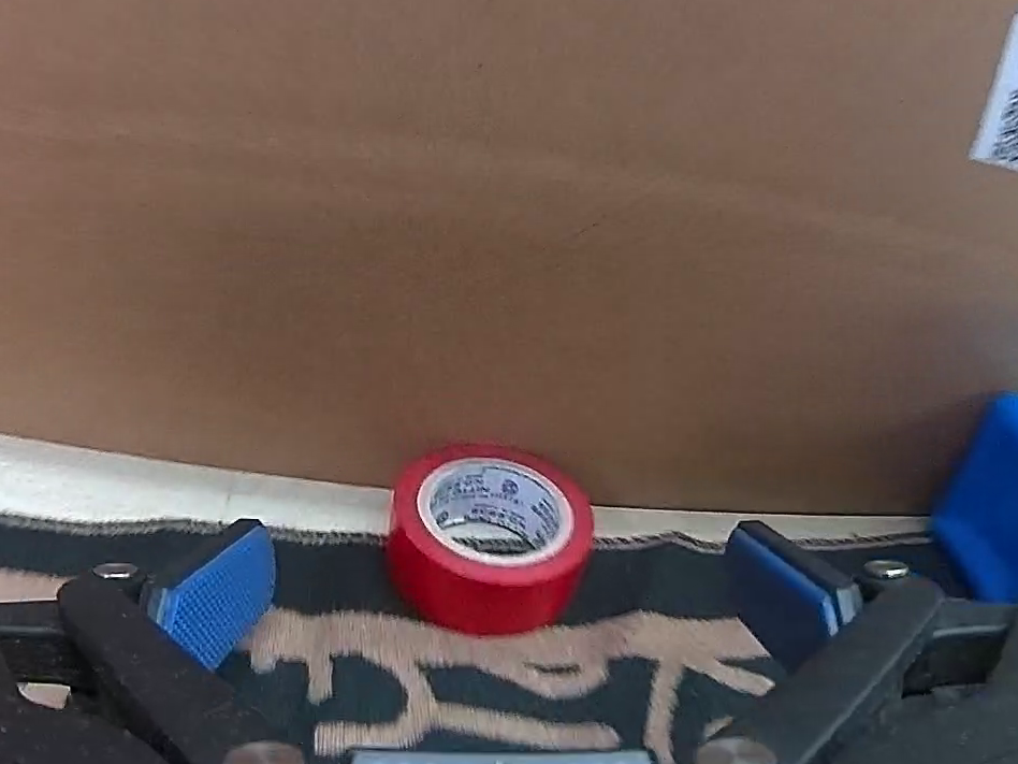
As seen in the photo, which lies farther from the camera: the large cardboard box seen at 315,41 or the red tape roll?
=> red tape roll
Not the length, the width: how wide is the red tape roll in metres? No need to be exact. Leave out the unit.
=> 0.04
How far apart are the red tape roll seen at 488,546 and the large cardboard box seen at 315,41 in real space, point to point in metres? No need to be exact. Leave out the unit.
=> 0.11
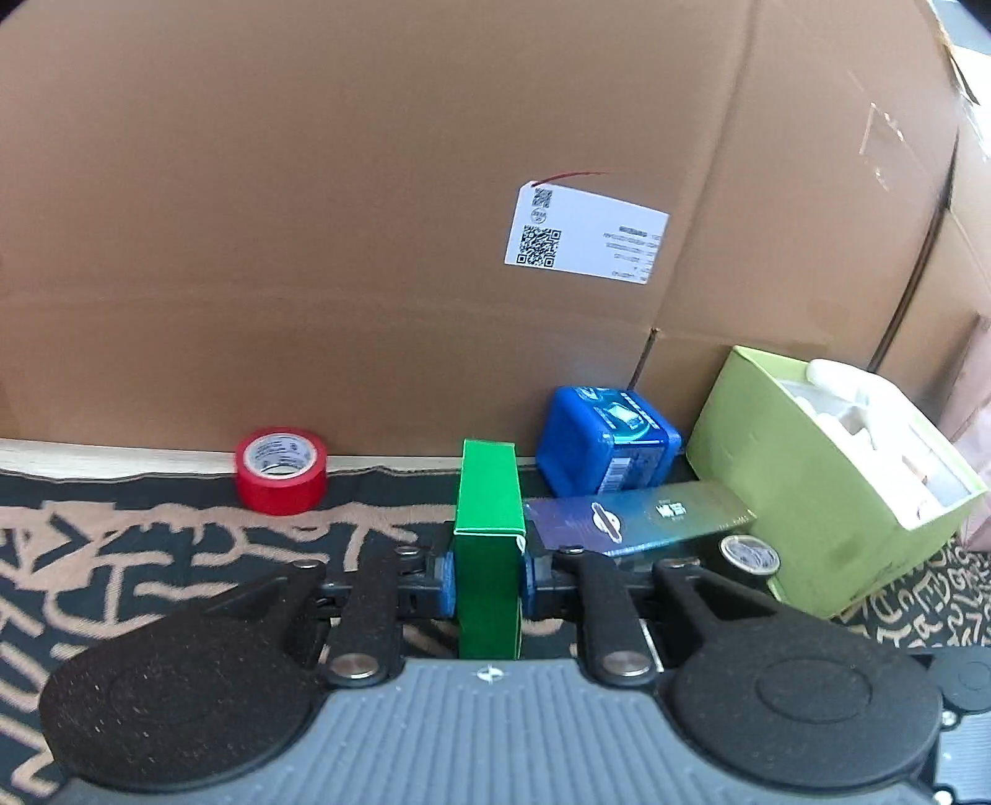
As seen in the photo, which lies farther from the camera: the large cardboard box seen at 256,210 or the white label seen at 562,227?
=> white label
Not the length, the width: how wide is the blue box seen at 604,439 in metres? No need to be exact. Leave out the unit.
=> 0.08
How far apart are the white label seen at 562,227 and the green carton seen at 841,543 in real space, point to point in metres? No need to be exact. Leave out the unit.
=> 0.21
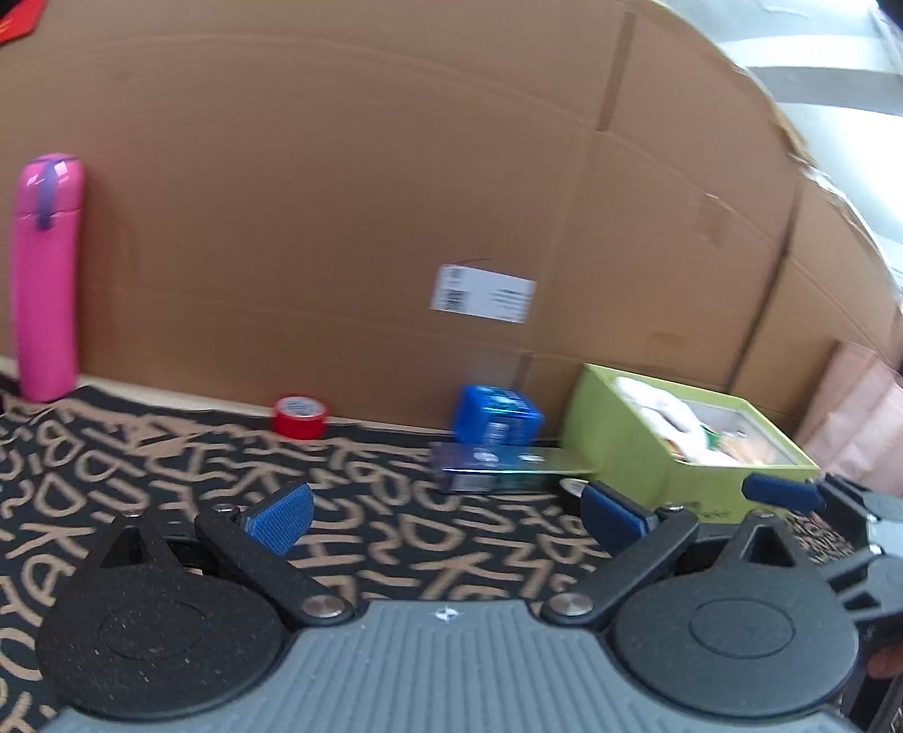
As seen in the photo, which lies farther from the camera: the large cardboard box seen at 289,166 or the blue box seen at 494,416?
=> blue box
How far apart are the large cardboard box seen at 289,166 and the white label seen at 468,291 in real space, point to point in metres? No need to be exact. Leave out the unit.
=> 0.17
